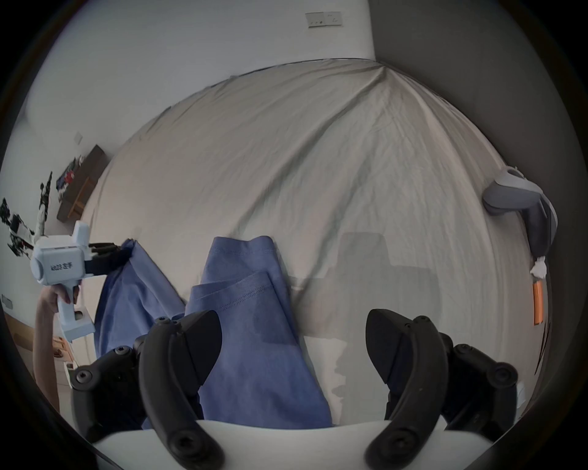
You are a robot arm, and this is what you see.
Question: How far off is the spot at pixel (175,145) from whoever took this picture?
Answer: 39.3 cm

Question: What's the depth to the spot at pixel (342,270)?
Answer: 16.7 cm

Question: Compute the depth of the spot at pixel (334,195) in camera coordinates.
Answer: 20.5 cm

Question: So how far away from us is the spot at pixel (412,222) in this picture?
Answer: 17.0 cm

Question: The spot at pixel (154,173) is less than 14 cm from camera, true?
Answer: Nope

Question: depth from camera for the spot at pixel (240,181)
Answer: 24.9 cm

